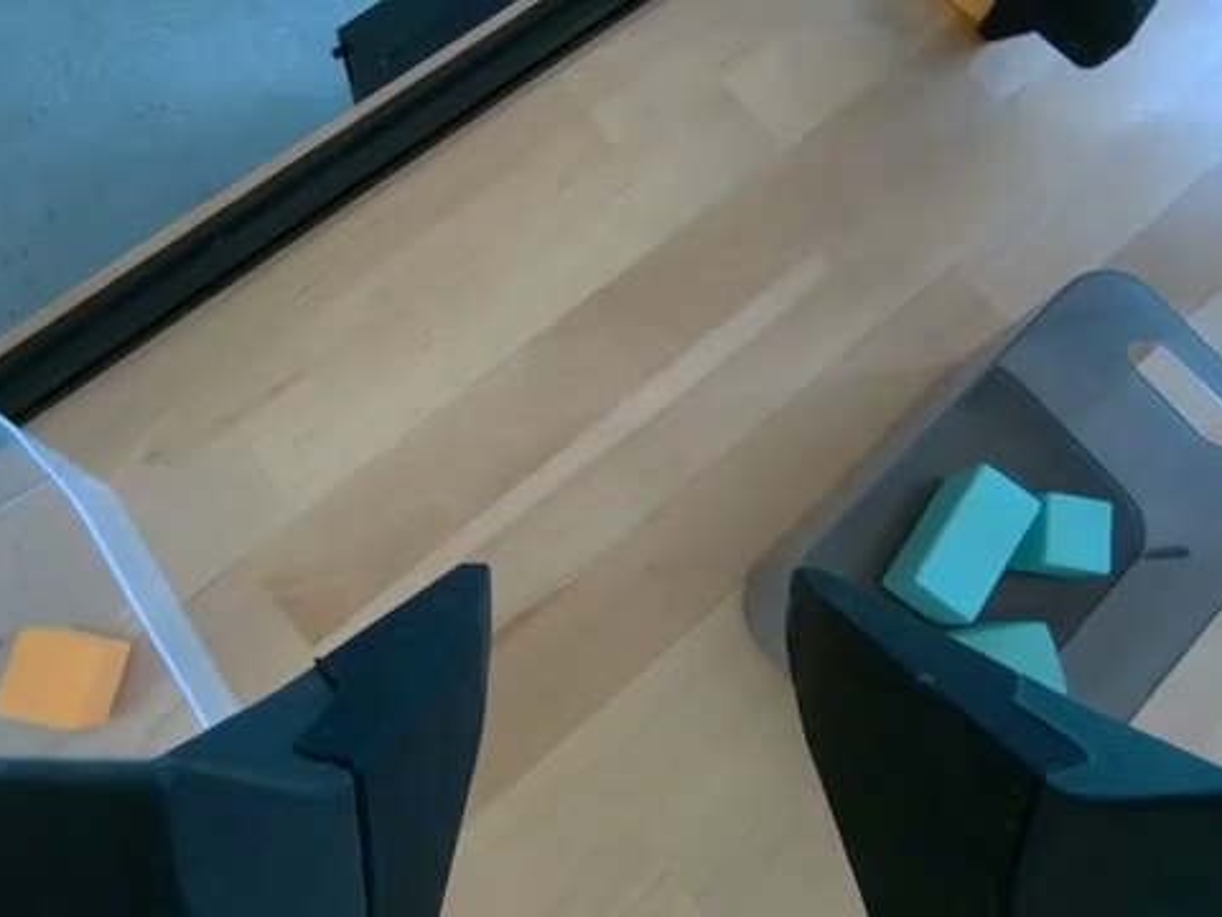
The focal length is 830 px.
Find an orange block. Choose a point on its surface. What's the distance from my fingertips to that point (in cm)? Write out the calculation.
Where the fingertips would meet: pixel (641, 611), depth ~ 11.0 cm
Orange block: pixel (62, 676), depth ~ 30.4 cm
Forward = object depth - fingertip depth = 30.4 - 11.0 = 19.4 cm
Right of the fingertips ~ -19.7 cm
Down from the fingertips ~ 5.9 cm
Straight-line distance = sqrt(forward**2 + right**2 + down**2) = sqrt(19.4**2 + (-19.7)**2 + 5.9**2) = 28.3 cm
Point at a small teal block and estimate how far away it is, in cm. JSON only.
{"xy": [978, 518], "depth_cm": 34.4}
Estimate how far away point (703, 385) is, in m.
0.381
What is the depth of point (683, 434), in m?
0.376
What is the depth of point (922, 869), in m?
0.073
